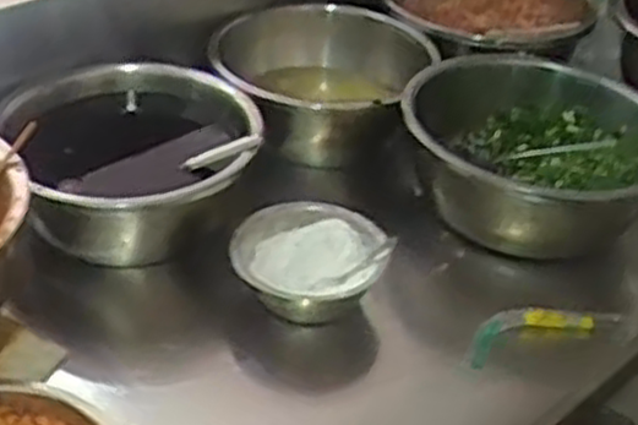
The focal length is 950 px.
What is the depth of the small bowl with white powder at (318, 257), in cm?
90.7
